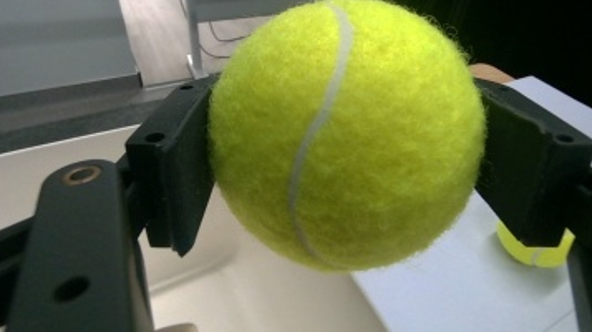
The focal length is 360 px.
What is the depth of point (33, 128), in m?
1.377
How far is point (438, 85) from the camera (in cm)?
7.9
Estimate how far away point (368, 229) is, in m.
0.078
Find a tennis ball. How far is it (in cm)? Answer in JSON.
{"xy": [347, 118], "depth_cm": 7.4}
